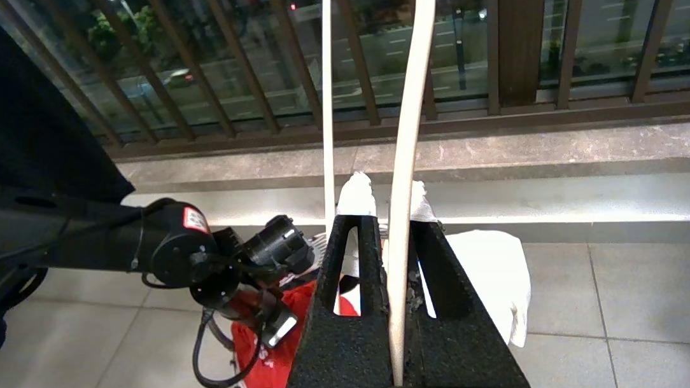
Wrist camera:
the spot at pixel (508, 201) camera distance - 0.976 m
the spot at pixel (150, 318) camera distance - 1.211 m
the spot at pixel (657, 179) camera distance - 0.838 m
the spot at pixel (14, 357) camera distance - 1.252 m
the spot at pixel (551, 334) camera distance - 0.866 m
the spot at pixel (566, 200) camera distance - 0.931 m
